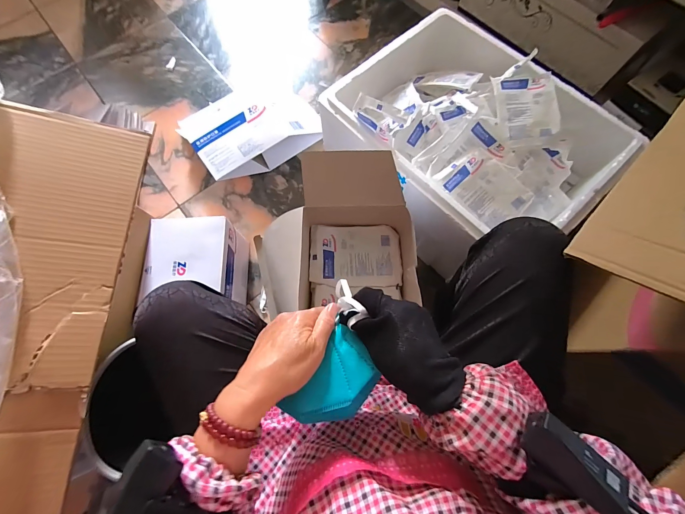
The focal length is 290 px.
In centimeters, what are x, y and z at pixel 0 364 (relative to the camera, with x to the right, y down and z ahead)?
(-36.0, 11.4, 30.7)

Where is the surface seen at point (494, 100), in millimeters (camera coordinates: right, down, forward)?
(338, -348, 648)

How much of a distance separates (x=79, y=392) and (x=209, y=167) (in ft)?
2.216

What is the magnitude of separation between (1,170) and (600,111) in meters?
1.048

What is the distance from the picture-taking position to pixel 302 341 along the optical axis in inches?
11.64

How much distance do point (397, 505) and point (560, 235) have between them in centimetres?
37.6

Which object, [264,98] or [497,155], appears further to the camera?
[264,98]

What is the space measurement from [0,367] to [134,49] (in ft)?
4.256

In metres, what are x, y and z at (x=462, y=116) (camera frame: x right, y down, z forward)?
(0.262, -0.306, 0.638)

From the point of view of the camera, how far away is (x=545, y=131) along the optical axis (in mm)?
622

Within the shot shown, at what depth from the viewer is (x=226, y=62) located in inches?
43.78

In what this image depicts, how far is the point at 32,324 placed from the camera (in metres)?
0.340

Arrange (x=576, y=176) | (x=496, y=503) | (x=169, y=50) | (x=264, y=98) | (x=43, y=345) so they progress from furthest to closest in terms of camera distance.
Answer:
1. (x=169, y=50)
2. (x=264, y=98)
3. (x=576, y=176)
4. (x=43, y=345)
5. (x=496, y=503)

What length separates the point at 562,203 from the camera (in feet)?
2.009

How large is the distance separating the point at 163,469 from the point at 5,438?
0.747 ft

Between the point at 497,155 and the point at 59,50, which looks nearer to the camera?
the point at 497,155

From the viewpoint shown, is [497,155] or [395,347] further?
[497,155]

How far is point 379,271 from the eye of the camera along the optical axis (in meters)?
0.599

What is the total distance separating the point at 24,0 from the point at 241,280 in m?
1.575

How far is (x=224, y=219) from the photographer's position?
0.713 m

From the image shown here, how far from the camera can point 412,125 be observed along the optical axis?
2.207 feet

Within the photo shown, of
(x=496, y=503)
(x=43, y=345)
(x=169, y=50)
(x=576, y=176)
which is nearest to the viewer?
(x=496, y=503)

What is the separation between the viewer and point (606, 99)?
82.7 cm
